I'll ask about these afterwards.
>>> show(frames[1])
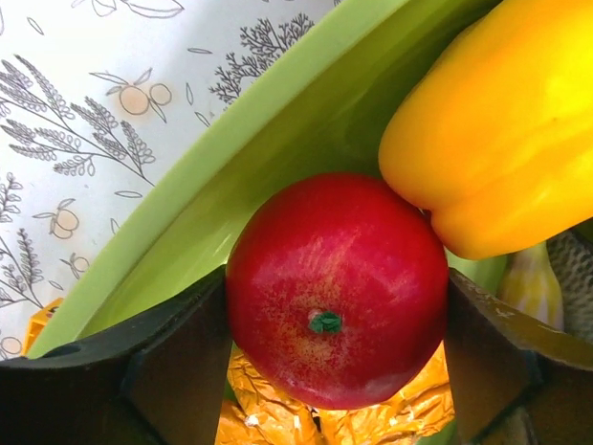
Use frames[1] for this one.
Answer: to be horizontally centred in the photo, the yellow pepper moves left.
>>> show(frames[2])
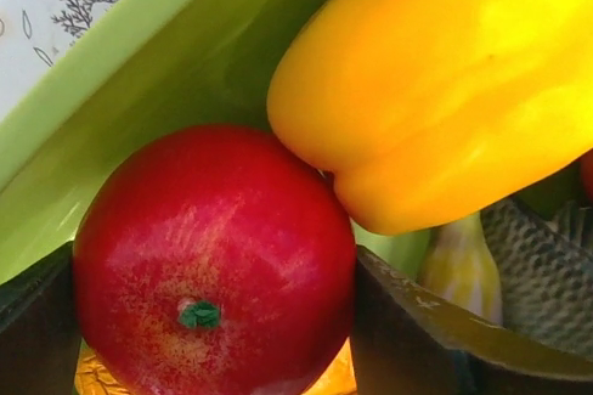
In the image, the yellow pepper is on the right.
